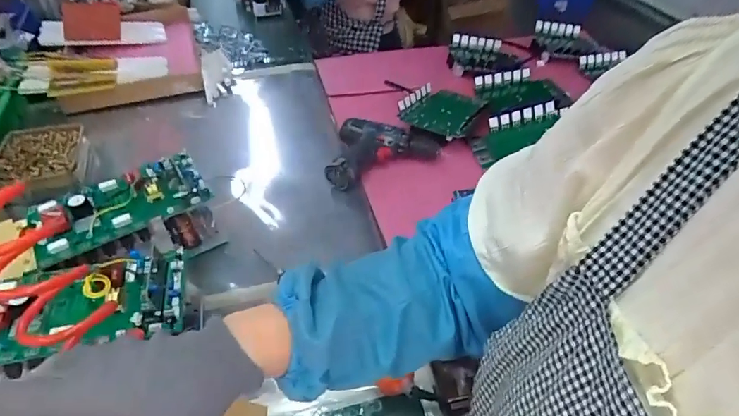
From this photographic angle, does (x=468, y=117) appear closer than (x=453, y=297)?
No

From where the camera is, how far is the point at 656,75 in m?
0.24

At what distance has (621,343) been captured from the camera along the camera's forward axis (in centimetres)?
21.8

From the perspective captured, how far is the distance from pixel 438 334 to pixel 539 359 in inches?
4.56

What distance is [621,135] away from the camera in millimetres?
247

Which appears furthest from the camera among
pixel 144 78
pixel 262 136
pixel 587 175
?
pixel 262 136

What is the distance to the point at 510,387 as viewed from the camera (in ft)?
0.92

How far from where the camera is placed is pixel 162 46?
125.7cm

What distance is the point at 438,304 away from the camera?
370 millimetres

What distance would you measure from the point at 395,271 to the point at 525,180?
0.12 meters

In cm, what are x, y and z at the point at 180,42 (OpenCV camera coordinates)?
(-49.7, -43.6, 125.2)

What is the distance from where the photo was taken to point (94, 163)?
37.93 inches

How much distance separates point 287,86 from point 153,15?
1.852ft

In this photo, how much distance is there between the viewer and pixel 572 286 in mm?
249

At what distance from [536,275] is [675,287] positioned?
100 mm

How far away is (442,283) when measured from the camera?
369 mm

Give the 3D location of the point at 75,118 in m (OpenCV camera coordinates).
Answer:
(-0.657, -0.201, 1.063)

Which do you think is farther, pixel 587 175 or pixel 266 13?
pixel 266 13

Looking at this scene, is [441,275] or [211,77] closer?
[441,275]

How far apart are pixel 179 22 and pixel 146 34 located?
4.00 inches

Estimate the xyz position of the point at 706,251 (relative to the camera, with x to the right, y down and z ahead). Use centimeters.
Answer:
(14.4, 1.9, 20.4)

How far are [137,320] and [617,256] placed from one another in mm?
465

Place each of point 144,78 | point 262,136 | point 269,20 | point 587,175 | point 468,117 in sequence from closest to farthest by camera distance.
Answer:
point 587,175
point 468,117
point 144,78
point 262,136
point 269,20
